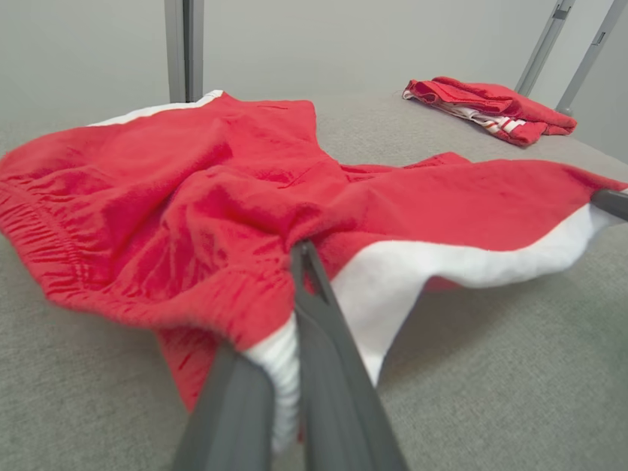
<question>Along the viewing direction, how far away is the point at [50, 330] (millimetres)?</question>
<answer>159 millimetres</answer>
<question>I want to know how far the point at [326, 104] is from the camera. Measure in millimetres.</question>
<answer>426 millimetres</answer>
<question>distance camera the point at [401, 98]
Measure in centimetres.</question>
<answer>49.3 centimetres</answer>
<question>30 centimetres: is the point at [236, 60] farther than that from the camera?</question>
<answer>Yes</answer>
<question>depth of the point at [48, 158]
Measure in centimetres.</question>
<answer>18.5 centimetres</answer>
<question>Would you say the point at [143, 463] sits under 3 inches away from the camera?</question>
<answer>No</answer>
